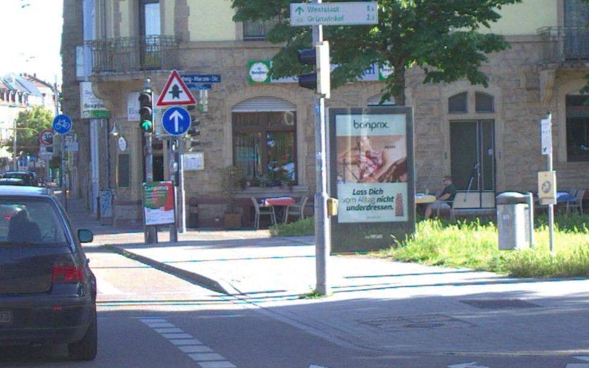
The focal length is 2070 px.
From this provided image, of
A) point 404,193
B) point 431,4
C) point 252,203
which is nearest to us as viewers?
point 404,193

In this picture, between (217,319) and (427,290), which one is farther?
(427,290)

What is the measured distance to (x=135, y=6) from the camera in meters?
58.5

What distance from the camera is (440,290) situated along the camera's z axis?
80.4ft

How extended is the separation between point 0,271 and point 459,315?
695 cm

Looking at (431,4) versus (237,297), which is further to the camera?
(431,4)

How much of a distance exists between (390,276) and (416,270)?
4.04 feet

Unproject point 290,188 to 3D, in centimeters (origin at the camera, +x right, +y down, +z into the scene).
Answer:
(-11, 13, 5711)

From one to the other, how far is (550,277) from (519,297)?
2207 millimetres

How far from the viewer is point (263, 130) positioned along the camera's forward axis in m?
57.5

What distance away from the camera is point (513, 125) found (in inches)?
2270

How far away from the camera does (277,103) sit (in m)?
57.4

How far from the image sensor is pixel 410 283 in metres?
25.7

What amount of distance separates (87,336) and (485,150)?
4330 centimetres

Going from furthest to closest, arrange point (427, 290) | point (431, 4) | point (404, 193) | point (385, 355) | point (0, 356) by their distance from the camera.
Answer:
point (431, 4)
point (404, 193)
point (427, 290)
point (385, 355)
point (0, 356)

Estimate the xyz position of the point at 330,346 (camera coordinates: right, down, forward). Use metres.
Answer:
(0.31, 1.40, 17.82)

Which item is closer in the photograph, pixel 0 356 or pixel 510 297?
pixel 0 356

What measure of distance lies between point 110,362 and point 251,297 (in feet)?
31.3

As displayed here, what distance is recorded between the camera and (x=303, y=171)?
6097 centimetres

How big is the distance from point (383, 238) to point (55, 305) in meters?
18.4

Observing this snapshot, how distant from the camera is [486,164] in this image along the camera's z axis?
57863mm

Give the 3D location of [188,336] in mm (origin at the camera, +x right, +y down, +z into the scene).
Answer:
(-980, 1400, 19094)

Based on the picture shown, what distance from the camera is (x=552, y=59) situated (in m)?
57.7
